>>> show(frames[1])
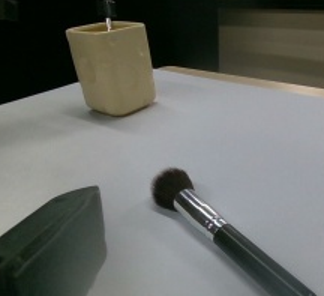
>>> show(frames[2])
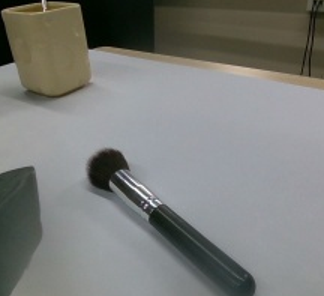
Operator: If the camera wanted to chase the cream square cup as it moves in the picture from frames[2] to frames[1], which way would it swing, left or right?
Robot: right
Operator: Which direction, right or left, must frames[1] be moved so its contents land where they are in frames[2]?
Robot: left
